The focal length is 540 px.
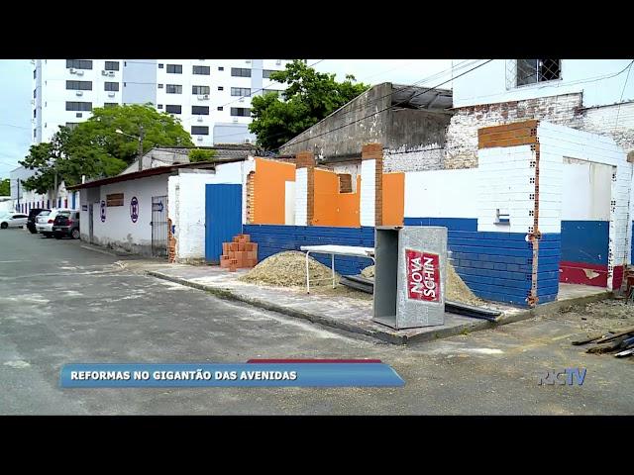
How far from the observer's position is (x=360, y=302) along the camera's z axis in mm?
9648

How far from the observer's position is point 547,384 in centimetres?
536

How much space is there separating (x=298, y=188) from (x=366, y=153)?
7.41ft

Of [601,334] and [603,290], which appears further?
[603,290]

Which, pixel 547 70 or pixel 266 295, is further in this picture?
pixel 547 70

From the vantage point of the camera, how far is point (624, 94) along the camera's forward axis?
12516 mm

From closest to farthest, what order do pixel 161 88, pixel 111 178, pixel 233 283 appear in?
pixel 233 283 < pixel 111 178 < pixel 161 88

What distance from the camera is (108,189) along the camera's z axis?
78.1ft

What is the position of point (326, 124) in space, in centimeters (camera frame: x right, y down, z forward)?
(40, -477, 2261)

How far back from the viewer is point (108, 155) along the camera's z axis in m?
40.2

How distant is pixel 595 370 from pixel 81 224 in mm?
28087

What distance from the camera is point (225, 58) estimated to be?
3.84m

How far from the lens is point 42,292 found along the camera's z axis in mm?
11070

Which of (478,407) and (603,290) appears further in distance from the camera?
(603,290)

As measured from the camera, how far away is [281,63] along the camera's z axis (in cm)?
6856

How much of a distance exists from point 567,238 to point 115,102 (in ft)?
193

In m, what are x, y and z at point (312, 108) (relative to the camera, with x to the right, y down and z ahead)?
(-0.24, -6.90, 28.72)

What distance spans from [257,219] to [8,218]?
38419mm

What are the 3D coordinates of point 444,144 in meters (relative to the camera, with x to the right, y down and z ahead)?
(4.19, -3.05, 17.70)

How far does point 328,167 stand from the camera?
2200cm

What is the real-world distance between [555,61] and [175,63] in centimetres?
5512

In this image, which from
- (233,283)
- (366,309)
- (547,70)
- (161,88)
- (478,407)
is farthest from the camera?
(161,88)

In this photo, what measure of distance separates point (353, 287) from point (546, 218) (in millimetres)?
3790
